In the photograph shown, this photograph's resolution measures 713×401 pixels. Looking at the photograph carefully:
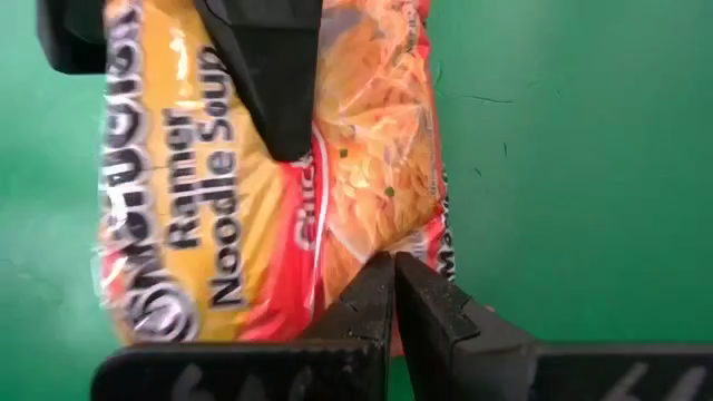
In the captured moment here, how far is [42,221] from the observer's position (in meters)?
0.18

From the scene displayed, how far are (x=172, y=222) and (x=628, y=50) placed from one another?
0.18 metres

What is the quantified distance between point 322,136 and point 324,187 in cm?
1.7

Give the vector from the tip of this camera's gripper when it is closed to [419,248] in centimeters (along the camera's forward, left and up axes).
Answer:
(0.9, -0.9, 0.4)

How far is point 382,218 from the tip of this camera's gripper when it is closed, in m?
0.01

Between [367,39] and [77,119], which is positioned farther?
[77,119]

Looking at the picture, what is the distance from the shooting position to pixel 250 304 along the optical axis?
104 mm

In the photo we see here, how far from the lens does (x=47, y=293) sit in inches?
6.47

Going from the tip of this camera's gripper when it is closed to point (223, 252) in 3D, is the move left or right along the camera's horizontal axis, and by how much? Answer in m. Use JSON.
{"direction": "left", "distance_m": 0.049}

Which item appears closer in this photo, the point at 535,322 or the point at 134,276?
the point at 134,276

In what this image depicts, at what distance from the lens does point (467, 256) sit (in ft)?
0.44

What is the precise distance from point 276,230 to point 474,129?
0.09 meters

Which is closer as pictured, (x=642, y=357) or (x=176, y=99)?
(x=642, y=357)

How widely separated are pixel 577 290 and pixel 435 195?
60 millimetres

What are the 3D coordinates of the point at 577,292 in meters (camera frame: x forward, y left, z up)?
(0.124, -0.075, -0.030)

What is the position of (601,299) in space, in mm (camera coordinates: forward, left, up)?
(122, -82, -32)

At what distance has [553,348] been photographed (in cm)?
3.5

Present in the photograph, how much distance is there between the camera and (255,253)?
105 millimetres

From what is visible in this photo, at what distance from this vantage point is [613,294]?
121mm

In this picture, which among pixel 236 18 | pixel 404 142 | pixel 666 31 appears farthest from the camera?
pixel 666 31

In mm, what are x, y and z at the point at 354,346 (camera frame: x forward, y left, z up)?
(35, 0, -14)

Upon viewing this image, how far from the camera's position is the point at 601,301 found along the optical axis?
0.398 ft

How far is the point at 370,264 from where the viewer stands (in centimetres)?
9.4

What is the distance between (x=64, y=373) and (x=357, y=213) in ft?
0.48

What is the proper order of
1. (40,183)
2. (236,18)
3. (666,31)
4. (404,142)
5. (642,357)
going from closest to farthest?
(642,357), (236,18), (404,142), (666,31), (40,183)

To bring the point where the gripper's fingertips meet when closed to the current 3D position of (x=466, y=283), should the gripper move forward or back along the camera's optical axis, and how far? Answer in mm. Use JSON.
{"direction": "forward", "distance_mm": 22}

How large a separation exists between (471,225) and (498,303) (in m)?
0.03
